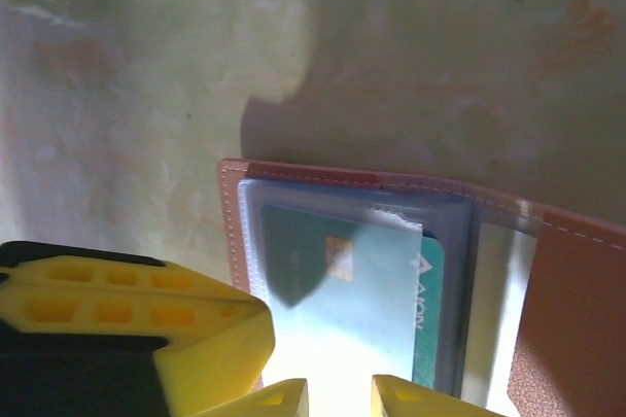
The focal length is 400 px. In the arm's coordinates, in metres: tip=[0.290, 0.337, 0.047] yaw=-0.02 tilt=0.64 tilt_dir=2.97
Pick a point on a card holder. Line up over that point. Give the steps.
Card holder: at (582, 382)
Where the gripper would land: (372, 362)
Gap right in the picture ~ 0.045 m
Gap up in the picture ~ 0.008 m, ignoring height (the point only appears below the landing spot because of the viewpoint)
Picture right, in the arm's axes = (cos(yaw), sin(yaw)) = (cos(-0.02), sin(-0.02)) = (1.000, -0.020)
Picture up, in the arm's axes = (-sin(yaw), cos(yaw)) = (0.020, 1.000)
Move = gap right * picture right + gap up * picture up = 0.045 * (1.000, -0.020) + 0.008 * (0.020, 1.000) = (0.045, 0.007) m
New position = tip + move = (0.290, 0.337) + (0.045, 0.007) = (0.335, 0.344) m
Distance to move = sqrt(0.045**2 + 0.007**2) = 0.046 m
Lined up already (within 0.02 m)? 0.046 >= 0.02, so no
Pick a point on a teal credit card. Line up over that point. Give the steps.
Teal credit card: at (430, 257)
Where the gripper would land: (372, 362)
Gap right in the picture ~ 0.014 m
Gap up in the picture ~ 0.032 m
Picture right, in the arm's axes = (cos(yaw), sin(yaw)) = (cos(-0.02), sin(-0.02)) = (1.000, -0.020)
Picture up, in the arm's axes = (-sin(yaw), cos(yaw)) = (0.020, 1.000)
Move = gap right * picture right + gap up * picture up = 0.014 * (1.000, -0.020) + 0.032 * (0.020, 1.000) = (0.015, 0.032) m
New position = tip + move = (0.290, 0.337) + (0.015, 0.032) = (0.305, 0.369) m
Distance to move = sqrt(0.015**2 + 0.032**2) = 0.035 m
Lined up already (within 0.02 m)? 0.035 >= 0.02, so no
